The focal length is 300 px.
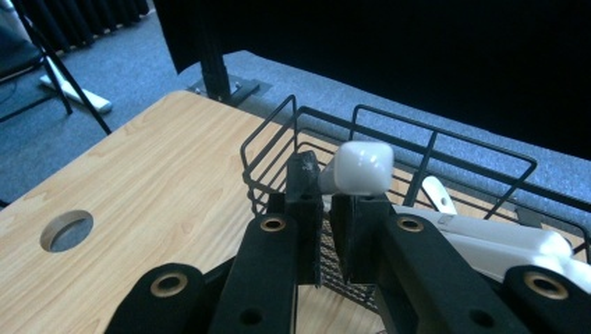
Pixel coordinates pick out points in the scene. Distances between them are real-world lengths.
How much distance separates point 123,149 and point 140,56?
1.66 metres

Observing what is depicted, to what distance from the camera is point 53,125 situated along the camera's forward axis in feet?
4.43

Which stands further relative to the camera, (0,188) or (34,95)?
(34,95)

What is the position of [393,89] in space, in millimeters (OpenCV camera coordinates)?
(370, -295, 1142)

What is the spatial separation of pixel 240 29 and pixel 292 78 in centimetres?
37.0

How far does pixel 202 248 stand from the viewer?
29.8 centimetres

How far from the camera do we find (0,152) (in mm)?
1244

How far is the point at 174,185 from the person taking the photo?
1.147 feet

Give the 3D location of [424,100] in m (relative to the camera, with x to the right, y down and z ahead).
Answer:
(0.470, -0.245, 1.103)

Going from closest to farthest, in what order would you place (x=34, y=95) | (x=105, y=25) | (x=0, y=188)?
(x=0, y=188)
(x=34, y=95)
(x=105, y=25)

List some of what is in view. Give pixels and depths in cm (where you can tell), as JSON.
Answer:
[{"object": "wire basket", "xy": [445, 142]}, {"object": "bench", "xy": [138, 188], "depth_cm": 34.8}, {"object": "white spoon", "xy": [357, 169]}]

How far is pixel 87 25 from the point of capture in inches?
69.97

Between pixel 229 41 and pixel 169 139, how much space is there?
1120mm

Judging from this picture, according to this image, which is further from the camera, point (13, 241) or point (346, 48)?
point (346, 48)

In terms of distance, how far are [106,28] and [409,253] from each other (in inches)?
94.18

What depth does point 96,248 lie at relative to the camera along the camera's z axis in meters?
0.30

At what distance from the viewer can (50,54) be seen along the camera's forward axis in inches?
39.97

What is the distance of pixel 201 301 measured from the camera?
0.06 metres
